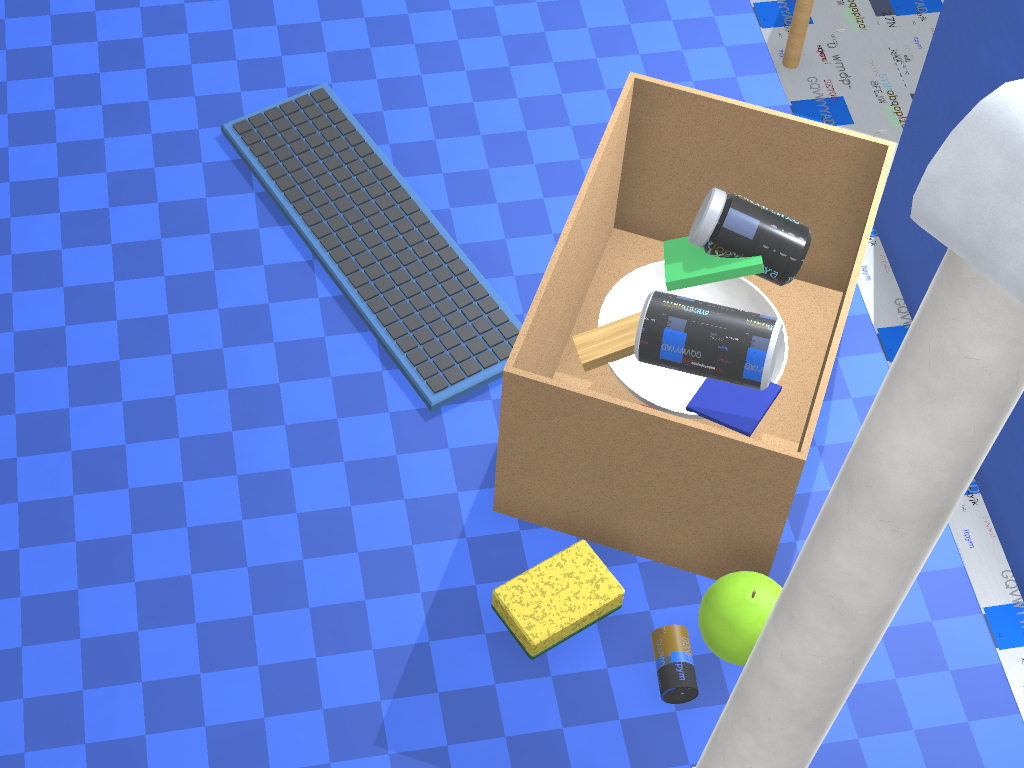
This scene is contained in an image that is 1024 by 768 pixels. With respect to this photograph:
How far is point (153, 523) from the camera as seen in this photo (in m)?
1.65

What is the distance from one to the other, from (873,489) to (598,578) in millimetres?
610

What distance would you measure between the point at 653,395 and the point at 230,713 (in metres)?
0.50

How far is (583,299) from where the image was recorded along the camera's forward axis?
181.5cm

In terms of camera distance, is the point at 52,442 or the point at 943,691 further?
the point at 52,442

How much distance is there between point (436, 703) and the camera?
61.15 inches

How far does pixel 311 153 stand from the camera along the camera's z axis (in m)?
1.91

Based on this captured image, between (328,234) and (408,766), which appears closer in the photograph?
(408,766)

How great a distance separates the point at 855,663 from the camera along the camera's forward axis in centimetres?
112.5

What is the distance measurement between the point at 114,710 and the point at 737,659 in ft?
1.76

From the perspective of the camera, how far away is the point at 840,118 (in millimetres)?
2918

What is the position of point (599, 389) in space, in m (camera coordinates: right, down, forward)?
(0.086, 0.005, 1.757)

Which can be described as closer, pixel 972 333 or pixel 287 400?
pixel 972 333

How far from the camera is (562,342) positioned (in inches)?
69.10

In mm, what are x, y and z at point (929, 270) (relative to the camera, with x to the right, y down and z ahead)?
(602, -164, 2584)

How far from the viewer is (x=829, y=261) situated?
181.6 centimetres

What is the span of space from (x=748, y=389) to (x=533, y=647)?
12.51 inches
